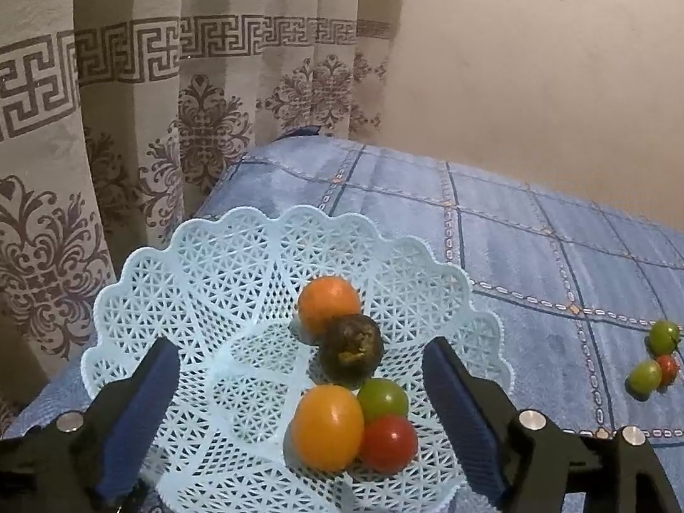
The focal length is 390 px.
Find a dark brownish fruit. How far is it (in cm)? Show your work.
Position in the image: (351, 347)
Endpoints: (323, 332), (378, 366)
Apparent span = sqrt((378 - 323)^2 + (366 - 332)^2) = 65 px
Physical span ≈ 3.6 cm
Depth = focal length * physical span / apparent span = 390 * 3.6 / 65 = 21.6 cm
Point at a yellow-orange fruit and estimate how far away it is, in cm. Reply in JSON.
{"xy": [327, 426], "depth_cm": 15.9}
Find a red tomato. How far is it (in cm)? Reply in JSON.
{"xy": [389, 443], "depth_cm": 15.2}
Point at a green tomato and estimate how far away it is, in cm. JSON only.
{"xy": [383, 397], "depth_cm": 17.9}
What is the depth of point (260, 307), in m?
0.255
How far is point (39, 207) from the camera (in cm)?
18.2
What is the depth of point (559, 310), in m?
0.273
